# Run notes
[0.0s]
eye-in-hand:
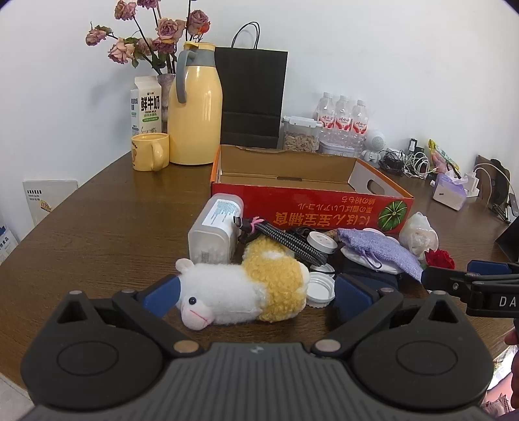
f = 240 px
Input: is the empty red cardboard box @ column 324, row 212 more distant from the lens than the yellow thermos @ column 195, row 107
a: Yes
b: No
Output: b
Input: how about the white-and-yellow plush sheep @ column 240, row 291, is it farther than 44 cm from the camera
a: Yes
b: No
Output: b
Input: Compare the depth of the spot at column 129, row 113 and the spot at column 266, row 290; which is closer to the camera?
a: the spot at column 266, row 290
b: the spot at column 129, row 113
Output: a
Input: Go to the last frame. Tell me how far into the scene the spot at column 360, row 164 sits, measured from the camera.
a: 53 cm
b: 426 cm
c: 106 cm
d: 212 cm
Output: a
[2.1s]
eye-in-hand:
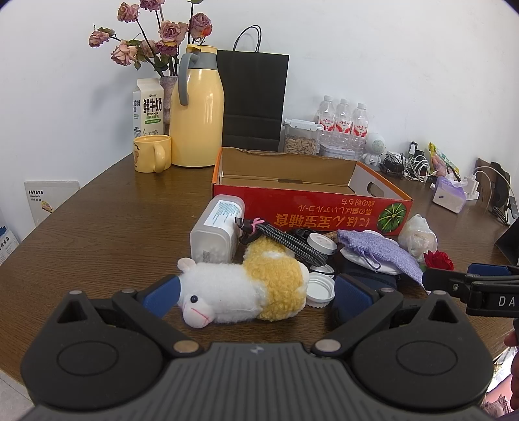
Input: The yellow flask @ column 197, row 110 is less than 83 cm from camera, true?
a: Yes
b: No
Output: a
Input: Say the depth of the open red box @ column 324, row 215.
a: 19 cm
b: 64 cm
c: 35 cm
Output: c
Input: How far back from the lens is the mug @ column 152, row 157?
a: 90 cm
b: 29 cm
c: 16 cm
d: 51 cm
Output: d
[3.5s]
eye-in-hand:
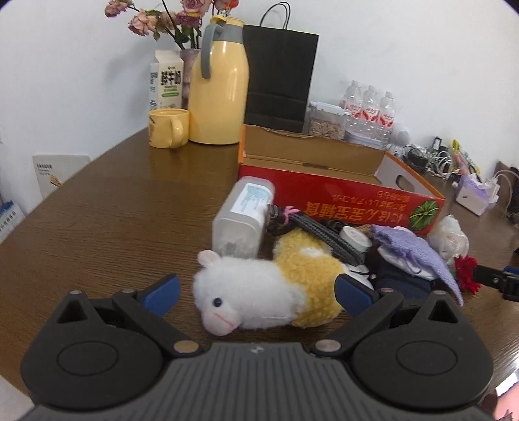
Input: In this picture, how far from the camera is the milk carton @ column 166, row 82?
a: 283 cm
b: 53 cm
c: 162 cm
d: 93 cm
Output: b
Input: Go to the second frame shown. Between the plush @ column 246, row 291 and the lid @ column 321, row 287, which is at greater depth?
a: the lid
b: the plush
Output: a
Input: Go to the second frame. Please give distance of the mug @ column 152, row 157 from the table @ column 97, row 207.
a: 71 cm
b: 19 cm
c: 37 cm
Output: b
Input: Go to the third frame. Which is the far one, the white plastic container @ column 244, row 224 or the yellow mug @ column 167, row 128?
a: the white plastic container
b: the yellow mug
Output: b
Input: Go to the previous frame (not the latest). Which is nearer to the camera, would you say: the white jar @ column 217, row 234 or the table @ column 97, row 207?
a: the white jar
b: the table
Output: a
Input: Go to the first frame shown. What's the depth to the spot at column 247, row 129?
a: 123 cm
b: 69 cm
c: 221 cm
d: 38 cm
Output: b
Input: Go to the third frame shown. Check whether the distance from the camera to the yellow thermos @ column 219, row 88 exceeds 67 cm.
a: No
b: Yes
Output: a
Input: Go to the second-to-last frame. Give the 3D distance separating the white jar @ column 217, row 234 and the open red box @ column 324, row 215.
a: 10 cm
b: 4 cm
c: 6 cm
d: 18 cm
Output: d
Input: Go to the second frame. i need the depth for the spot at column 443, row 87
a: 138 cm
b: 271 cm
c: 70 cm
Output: c
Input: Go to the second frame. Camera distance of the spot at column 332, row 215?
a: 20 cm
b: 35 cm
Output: b
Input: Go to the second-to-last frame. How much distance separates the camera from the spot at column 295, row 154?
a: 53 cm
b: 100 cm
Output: a
